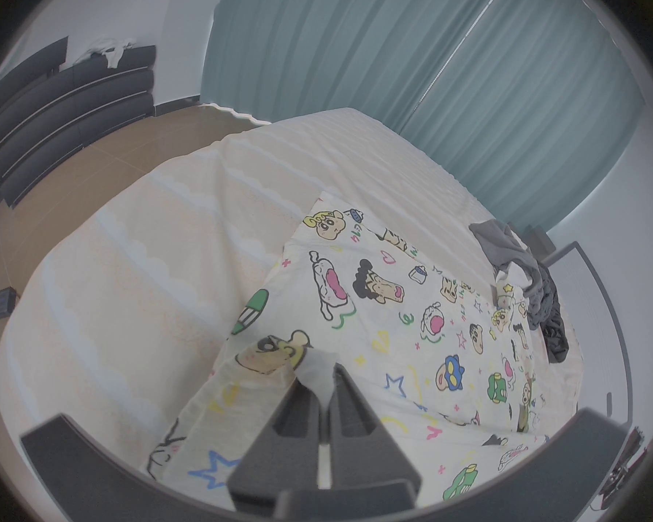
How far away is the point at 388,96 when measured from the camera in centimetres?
95.8

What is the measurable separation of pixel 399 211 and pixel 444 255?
4.40 inches

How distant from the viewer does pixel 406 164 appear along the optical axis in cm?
56.8

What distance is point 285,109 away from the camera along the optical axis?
1189 mm

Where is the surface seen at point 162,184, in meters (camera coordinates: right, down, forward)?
(-0.175, -0.084, 0.155)

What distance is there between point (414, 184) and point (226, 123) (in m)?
1.472

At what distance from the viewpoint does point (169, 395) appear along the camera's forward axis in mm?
74

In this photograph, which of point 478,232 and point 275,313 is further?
point 478,232

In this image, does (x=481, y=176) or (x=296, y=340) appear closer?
(x=296, y=340)

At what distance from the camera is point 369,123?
76.8 centimetres

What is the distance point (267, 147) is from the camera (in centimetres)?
27.4

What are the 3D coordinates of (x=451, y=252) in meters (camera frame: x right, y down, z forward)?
(0.239, -0.017, 0.324)

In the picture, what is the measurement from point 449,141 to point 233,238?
59.19 inches

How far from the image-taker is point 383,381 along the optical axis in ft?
0.403

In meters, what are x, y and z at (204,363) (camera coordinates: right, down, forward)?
(-0.075, 0.063, 0.095)

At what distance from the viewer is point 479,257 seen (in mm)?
400

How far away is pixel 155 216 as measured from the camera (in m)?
0.133

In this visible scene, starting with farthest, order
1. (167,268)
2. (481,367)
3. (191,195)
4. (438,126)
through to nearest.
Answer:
(438,126)
(481,367)
(191,195)
(167,268)

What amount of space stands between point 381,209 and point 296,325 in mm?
237

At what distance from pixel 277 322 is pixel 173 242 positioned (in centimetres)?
10.9

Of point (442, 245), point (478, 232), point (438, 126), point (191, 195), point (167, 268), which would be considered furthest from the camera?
point (438, 126)

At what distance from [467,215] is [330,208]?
1.979 feet

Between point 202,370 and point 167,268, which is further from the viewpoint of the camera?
point 167,268
